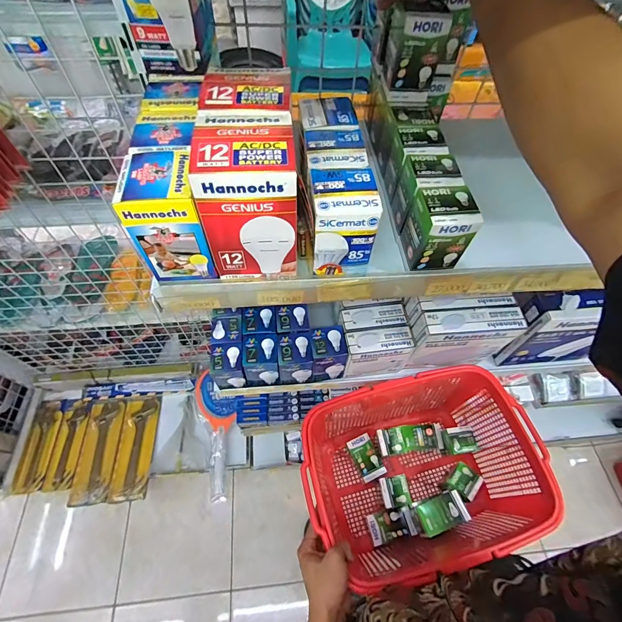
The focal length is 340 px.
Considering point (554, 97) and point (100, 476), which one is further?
point (100, 476)

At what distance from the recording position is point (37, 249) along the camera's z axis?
120.5 centimetres

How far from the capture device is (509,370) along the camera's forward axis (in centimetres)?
73.2

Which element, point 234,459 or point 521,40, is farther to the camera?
point 234,459

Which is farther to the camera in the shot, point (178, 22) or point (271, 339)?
point (271, 339)

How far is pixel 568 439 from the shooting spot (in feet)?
4.977

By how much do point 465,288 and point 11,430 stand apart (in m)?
1.809

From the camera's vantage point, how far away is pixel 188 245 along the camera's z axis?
31.1 cm

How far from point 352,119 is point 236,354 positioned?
41.4cm

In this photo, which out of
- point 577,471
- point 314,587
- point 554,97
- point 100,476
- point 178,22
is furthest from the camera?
point 577,471

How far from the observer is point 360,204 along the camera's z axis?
0.302 meters

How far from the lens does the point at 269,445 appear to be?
4.527 ft

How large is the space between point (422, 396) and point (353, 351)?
0.485 m

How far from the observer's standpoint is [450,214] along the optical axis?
1.089 feet

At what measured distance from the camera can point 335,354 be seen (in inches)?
23.53

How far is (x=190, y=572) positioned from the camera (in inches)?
51.94

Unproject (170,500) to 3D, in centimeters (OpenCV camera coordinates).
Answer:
(-58.3, 78.8, 140.4)

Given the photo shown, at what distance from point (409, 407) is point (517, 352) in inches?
14.79

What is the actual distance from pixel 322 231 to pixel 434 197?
12.7 cm

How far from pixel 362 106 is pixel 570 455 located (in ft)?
5.708

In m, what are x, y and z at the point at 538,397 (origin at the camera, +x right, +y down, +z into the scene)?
(0.741, 0.280, 1.099)

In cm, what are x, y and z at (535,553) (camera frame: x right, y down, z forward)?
(93.9, 101.4, 141.2)

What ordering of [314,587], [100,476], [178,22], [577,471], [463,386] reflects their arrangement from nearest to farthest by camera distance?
[178,22] < [314,587] < [463,386] < [100,476] < [577,471]
